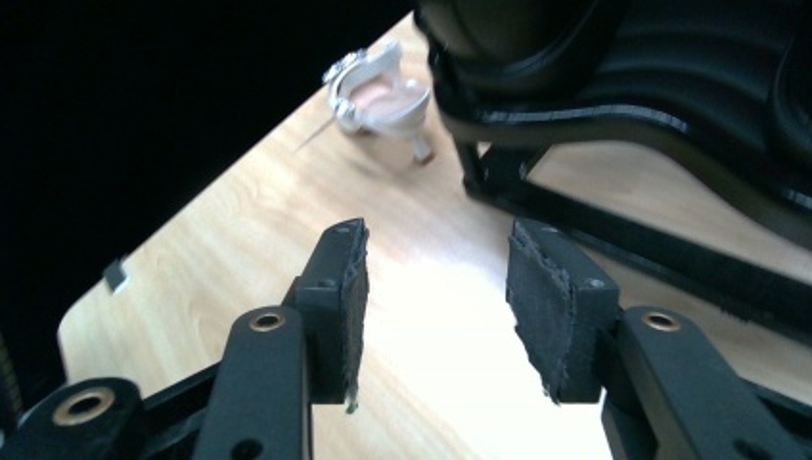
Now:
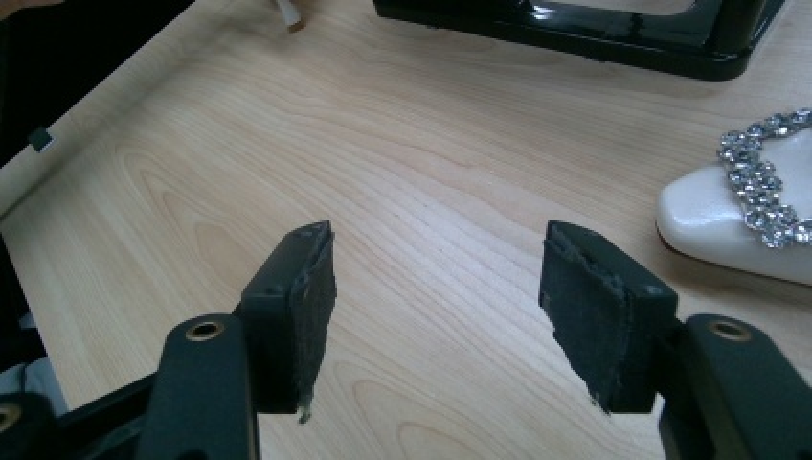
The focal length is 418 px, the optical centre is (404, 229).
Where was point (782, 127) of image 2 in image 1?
out of view
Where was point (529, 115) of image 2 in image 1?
hidden
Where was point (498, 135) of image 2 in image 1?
hidden
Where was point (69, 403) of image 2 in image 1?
out of view
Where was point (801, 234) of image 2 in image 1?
out of view
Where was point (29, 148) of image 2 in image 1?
[104, 284]
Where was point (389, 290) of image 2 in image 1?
out of view
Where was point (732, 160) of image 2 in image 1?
out of view
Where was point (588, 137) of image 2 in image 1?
hidden
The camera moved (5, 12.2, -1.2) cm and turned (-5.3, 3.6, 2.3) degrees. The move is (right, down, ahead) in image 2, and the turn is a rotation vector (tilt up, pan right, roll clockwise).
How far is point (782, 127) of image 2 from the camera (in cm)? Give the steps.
In image 1: out of view, so can't triangulate
Estimated depth ≈ 15.2 cm
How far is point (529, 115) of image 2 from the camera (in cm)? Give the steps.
In image 1: hidden, so can't triangulate
Estimated depth ≈ 24.4 cm
